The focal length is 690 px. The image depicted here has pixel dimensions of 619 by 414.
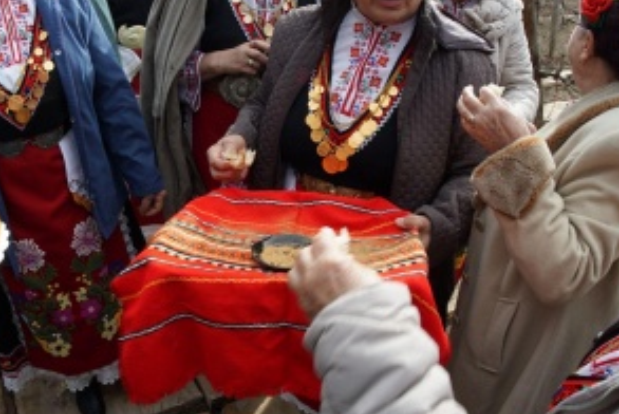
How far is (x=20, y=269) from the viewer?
3171 millimetres

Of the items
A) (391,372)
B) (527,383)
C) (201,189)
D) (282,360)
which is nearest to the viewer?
(391,372)

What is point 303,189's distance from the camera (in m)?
2.58

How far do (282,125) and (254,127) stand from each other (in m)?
0.17

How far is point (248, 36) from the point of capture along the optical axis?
349cm

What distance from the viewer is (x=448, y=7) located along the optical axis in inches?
165

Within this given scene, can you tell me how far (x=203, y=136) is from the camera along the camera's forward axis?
364cm

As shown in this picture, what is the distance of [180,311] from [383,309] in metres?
0.83

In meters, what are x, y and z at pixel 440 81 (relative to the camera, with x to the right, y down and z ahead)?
(0.43, -0.42, 2.44)

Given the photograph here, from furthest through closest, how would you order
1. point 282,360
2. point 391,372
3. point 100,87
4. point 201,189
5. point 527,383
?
1. point 201,189
2. point 100,87
3. point 527,383
4. point 282,360
5. point 391,372

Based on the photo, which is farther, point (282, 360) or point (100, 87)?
point (100, 87)

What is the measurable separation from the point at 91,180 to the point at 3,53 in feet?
2.17

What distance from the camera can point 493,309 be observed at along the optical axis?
225 cm

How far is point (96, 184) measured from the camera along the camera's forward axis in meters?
3.08

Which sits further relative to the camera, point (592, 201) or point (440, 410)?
point (592, 201)

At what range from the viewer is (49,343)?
10.9 feet

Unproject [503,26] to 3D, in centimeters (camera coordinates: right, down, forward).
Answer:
(104, -99, 403)

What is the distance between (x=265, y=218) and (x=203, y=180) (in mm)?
1643

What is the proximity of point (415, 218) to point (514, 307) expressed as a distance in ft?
1.32

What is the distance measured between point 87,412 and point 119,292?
1.77 m

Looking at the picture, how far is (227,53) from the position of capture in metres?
3.37

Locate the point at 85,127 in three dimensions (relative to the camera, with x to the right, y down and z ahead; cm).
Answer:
(-100, -35, 300)

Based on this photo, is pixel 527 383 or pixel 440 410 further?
pixel 527 383
